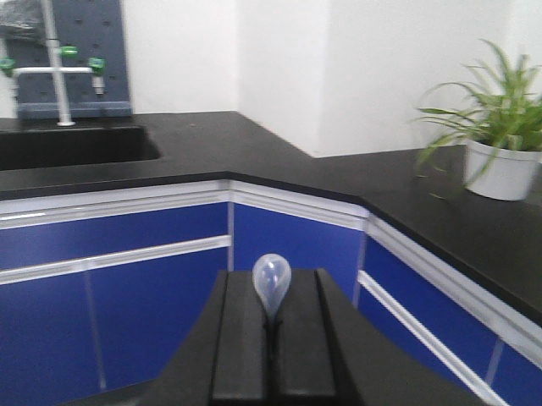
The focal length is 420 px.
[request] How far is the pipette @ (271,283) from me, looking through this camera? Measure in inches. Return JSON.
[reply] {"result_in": 4.2}
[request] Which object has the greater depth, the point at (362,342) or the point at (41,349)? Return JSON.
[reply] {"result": "point at (41,349)"}
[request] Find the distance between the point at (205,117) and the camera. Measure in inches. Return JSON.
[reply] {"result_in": 67.2}
